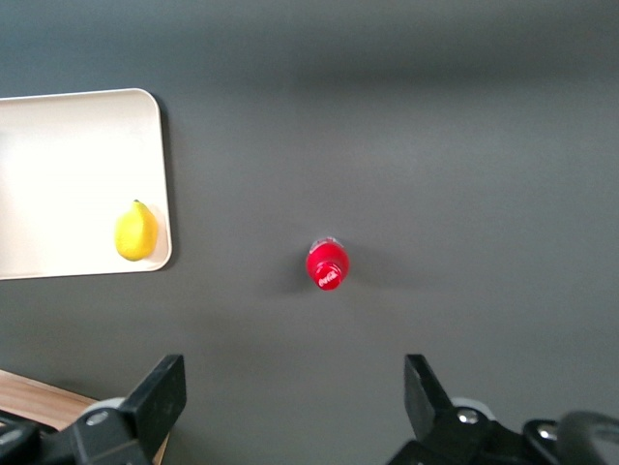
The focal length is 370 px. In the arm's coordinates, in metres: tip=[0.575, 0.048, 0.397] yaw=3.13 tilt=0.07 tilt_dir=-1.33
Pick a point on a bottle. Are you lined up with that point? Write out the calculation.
Bottle: pixel (327, 263)
Where the gripper would land: (311, 261)
Gap right in the picture ≈ 0.019 m
Gap up in the picture ≈ 0.000 m
Picture right, in the arm's axes = (cos(yaw), sin(yaw)) = (cos(3.13), sin(3.13)) = (-1.000, 0.012)
Picture up, in the arm's axes = (-sin(yaw), cos(yaw)) = (-0.012, -1.000)
Move = gap right × picture right + gap up × picture up = 0.019 × (-1.000, 0.012) + 0.000 × (-0.012, -1.000) = (-0.019, 0.000) m
Goal = tip + move = (0.575, 0.048) + (-0.019, 0.000) = (0.556, 0.048) m
Distance to move = √((-0.019)² + 0.000²) = 0.019 m
Lined up (within 0.02 m)? 0.019 < 0.02, so yes
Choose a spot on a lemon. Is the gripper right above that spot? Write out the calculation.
Lemon: pixel (136, 227)
Where the gripper would land: (311, 261)
Gap right in the picture ≈ -0.241 m
Gap up in the picture ≈ 0.043 m
Picture right, in the arm's axes = (cos(yaw), sin(yaw)) = (cos(3.13), sin(3.13)) = (-1.000, 0.012)
Picture up, in the arm's axes = (-sin(yaw), cos(yaw)) = (-0.012, -1.000)
Move = gap right × picture right + gap up × picture up = -0.241 × (-1.000, 0.012) + 0.043 × (-0.012, -1.000) = (0.240, -0.046) m
Goal = tip + move = (0.575, 0.048) + (0.240, -0.046) = (0.815, 0.002) m
Distance to move = √(0.240² + (-0.046)²) = 0.244 m
Lined up (within 0.02 m)? 0.244 ≥ 0.02, so no
